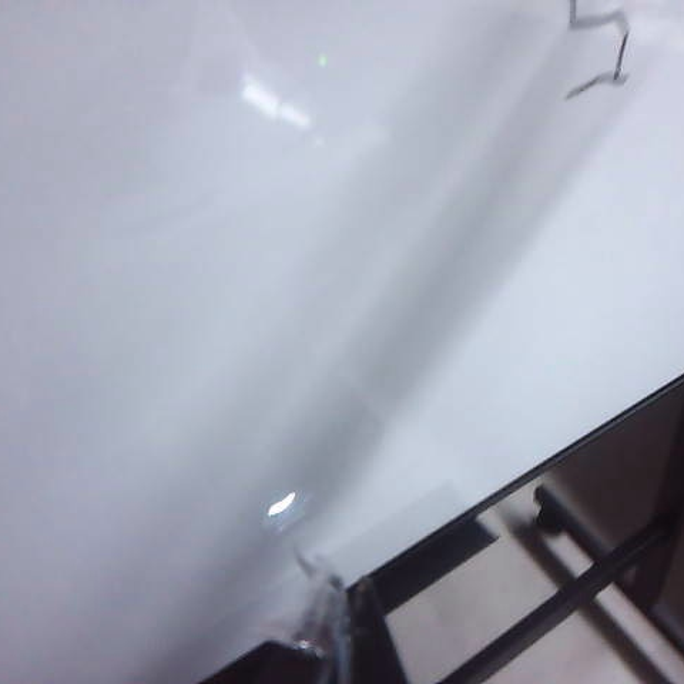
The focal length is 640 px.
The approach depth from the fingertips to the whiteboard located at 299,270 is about 25.1 centimeters.
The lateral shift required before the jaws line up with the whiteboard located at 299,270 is 5.0 centimeters left.
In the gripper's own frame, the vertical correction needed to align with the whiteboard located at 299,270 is 5.1 centimeters down.
